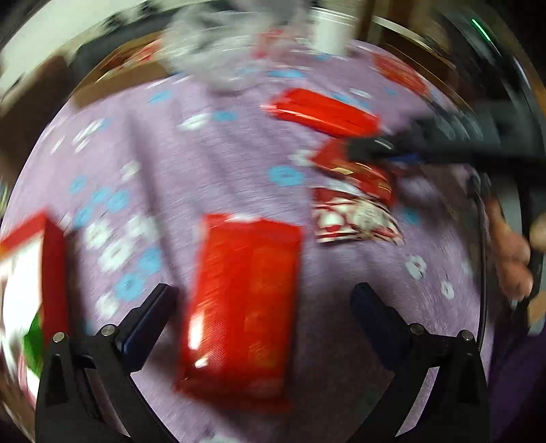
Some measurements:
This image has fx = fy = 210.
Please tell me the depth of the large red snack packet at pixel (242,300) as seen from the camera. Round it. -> 10 centimeters.
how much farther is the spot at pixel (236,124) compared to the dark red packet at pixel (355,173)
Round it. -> Around 4 centimeters, I think.
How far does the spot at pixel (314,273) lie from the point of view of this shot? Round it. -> About 12 centimeters from the camera.
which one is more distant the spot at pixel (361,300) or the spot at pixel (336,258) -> The spot at pixel (336,258) is further away.
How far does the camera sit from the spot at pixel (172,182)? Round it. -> Roughly 14 centimeters from the viewpoint.
